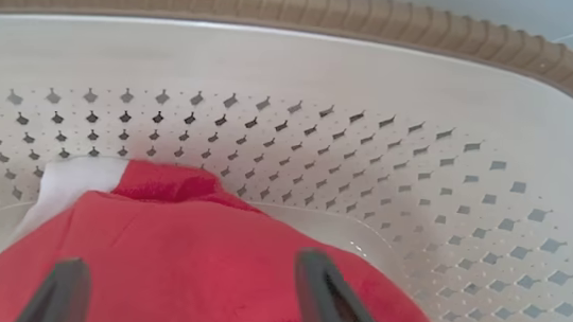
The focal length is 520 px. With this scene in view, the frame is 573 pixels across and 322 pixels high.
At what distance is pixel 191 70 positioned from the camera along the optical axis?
16.9 cm

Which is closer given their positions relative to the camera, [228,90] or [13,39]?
[13,39]

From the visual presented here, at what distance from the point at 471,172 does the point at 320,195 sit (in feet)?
0.24

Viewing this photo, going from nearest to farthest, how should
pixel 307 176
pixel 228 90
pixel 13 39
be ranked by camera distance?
pixel 13 39
pixel 228 90
pixel 307 176

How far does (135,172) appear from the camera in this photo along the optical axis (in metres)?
0.20

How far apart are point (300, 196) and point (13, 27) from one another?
0.533ft

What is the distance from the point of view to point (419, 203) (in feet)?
0.81

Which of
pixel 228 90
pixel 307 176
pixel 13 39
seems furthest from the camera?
pixel 307 176

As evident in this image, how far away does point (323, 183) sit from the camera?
25.4 cm

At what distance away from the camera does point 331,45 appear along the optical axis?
0.17 metres

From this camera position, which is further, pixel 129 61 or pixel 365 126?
pixel 365 126

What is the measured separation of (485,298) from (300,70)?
129 millimetres

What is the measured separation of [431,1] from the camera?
0.19 meters

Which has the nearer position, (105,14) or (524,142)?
(105,14)

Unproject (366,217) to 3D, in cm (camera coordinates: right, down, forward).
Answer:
(4.0, 3.0, 27.4)

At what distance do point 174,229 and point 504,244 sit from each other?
0.14 metres

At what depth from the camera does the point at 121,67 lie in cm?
16.1

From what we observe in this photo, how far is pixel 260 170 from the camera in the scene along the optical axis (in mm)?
239

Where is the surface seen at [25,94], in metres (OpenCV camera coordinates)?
(-0.086, -0.022, 0.161)

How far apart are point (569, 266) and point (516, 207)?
0.089ft

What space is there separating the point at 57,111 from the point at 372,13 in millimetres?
111

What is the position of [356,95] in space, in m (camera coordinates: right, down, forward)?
(0.024, -0.023, 0.193)

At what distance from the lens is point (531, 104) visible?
186 millimetres
